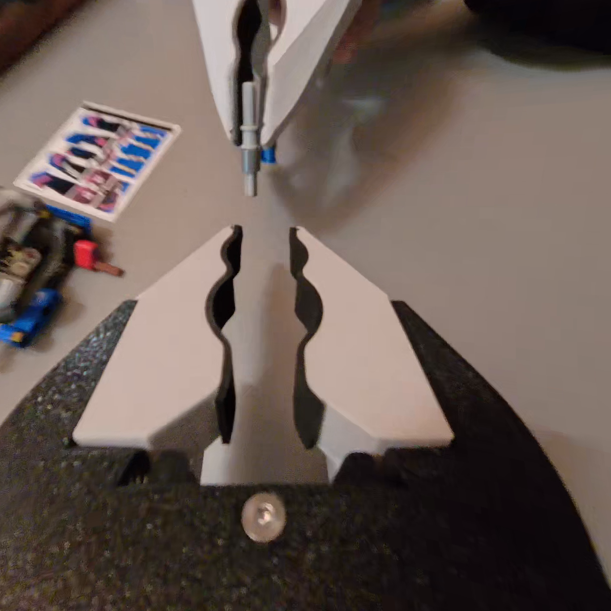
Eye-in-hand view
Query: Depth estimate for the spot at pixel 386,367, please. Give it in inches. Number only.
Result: 3.2
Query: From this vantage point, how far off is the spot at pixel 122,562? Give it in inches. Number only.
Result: 1.9
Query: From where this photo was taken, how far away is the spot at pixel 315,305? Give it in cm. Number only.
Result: 9.9
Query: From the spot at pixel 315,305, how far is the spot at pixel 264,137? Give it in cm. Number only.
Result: 6.5
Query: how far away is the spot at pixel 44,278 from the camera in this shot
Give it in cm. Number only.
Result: 17.2
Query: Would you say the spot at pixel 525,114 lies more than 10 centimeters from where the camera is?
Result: Yes.
